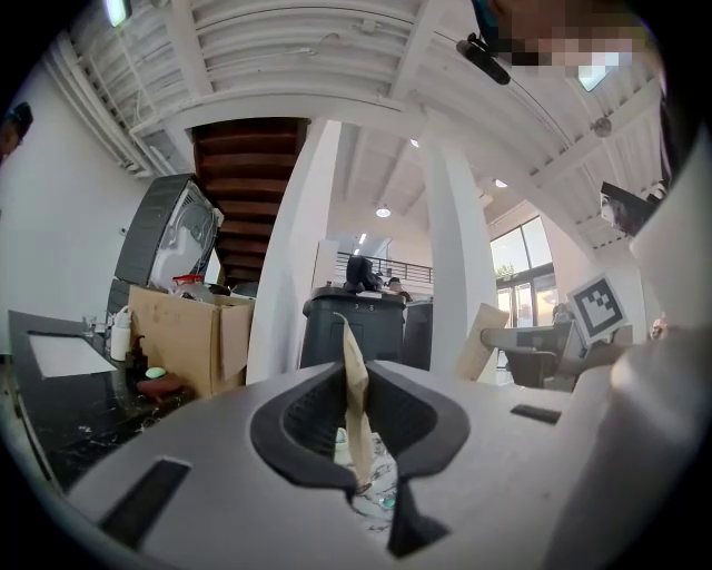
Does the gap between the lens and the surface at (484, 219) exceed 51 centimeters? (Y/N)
Y
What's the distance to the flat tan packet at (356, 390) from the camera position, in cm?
9 centimeters, roughly.
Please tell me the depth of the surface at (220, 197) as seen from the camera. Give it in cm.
I'd estimate 159 centimeters.
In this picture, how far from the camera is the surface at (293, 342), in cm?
Roughly 109 centimeters from the viewpoint.
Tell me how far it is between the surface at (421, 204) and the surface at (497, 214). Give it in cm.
The distance is about 298 centimeters.
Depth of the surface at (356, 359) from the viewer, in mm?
I'd estimate 98 millimeters.
